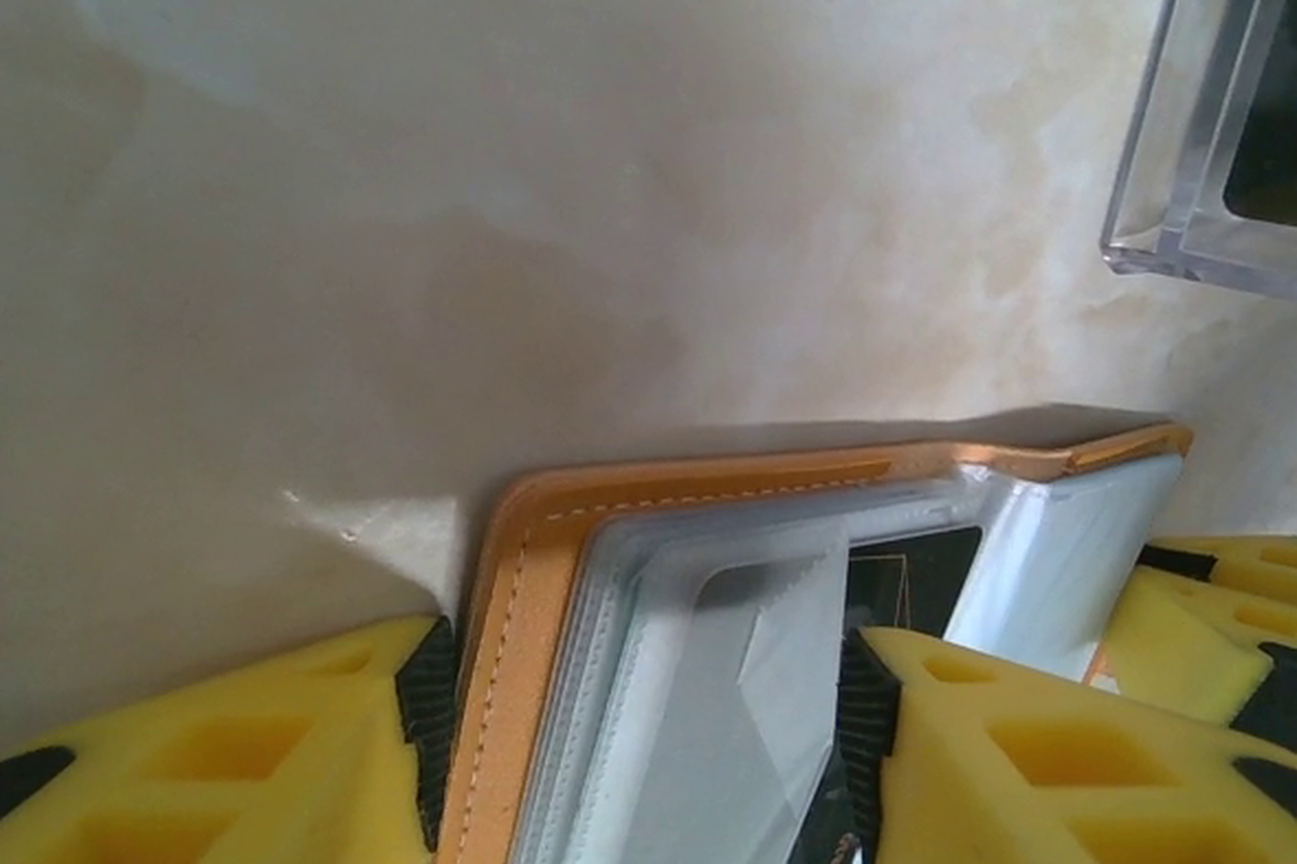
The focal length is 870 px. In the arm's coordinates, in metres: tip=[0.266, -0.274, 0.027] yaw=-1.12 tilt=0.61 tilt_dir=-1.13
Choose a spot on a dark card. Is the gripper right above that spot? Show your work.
Dark card: pixel (915, 574)
Spot straight below the gripper: (638, 650)
Offset right in the picture ≈ 0.047 m
Offset up in the picture ≈ -0.011 m (as if seen from straight overhead; perspective puts the point's pixel above the landing spot)
Picture right, in the arm's axes = (cos(yaw), sin(yaw)) = (cos(-1.12), sin(-1.12)) = (0.436, -0.900)
Picture up, in the arm's axes = (-sin(yaw), cos(yaw)) = (0.900, 0.436)
Move = offset right · picture right + offset up · picture up = 0.047 · (0.436, -0.900) + (-0.011) · (0.900, 0.436) = (0.011, -0.047) m
Target = tip + move = (0.266, -0.274) + (0.011, -0.047) = (0.277, -0.321) m
Length of the move = √(0.011² + (-0.047)²) = 0.048 m
Lined up (within 0.02 m)? 0.048 ≥ 0.02, so no
